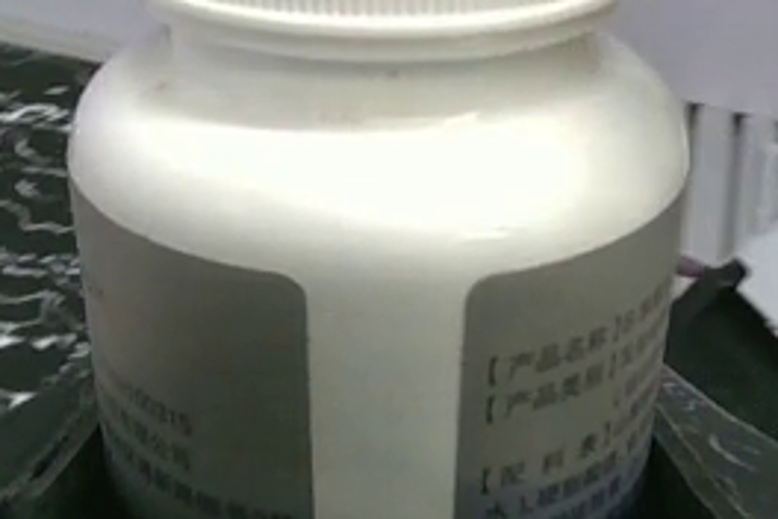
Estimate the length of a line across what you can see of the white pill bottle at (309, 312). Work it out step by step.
True size ~ 4.6 cm
Opposite edges: (86, 312), (664, 312)
Size in pixels = 664 - 86 = 578 px
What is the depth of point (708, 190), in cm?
71.0
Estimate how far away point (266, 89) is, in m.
0.079
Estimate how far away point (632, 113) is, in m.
0.086
